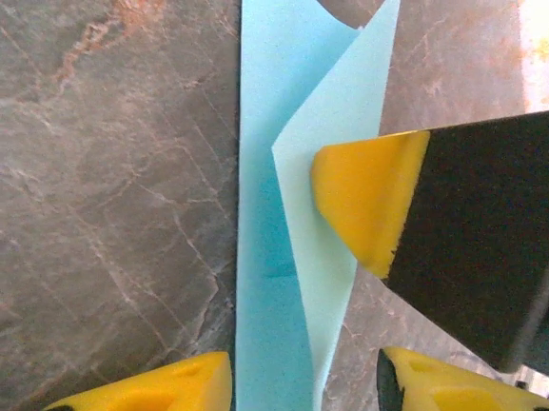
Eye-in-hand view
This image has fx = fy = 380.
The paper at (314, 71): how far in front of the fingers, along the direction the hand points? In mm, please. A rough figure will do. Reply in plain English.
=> The axial distance from the jaws to the paper is 87 millimetres.
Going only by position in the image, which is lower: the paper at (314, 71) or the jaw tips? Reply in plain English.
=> The jaw tips are lower in the image.
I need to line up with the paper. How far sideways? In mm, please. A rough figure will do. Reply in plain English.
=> Seen from the wrist camera, the paper is offset from the fingertips by 3 millimetres to the right.
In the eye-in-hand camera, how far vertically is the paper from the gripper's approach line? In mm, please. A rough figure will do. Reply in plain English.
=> On the wrist cam picture, the paper is away from where the fingers aim, vertically, by 64 millimetres up.
